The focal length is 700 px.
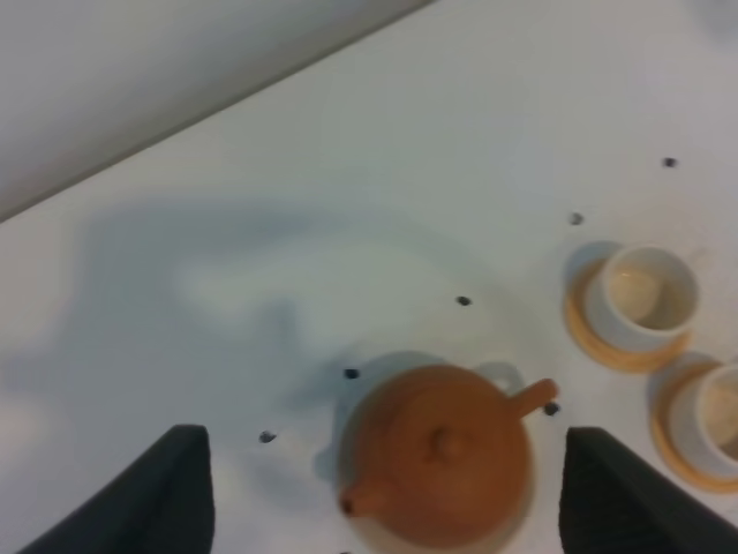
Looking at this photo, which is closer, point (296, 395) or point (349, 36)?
point (296, 395)

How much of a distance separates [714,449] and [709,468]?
22 mm

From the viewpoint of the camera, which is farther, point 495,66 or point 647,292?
point 495,66

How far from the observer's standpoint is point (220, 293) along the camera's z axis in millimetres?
419

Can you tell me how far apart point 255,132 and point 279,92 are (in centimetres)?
3.4

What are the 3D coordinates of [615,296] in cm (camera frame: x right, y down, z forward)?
(14.5, 1.3, 41.3)

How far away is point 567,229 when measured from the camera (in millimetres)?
435

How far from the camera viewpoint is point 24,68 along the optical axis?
0.404 m

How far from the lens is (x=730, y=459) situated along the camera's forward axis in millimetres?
346

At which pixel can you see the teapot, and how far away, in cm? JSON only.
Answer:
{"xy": [438, 456], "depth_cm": 31.8}

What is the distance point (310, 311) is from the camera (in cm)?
41.5

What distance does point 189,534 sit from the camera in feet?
0.350

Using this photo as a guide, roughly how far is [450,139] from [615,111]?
0.365 feet

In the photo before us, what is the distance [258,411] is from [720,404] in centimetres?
25.6

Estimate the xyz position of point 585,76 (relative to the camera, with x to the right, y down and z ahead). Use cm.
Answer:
(14.7, -13.3, 47.8)

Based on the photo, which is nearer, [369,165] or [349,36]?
[369,165]

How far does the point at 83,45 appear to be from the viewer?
0.413 metres

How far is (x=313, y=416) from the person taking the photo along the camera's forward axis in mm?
393
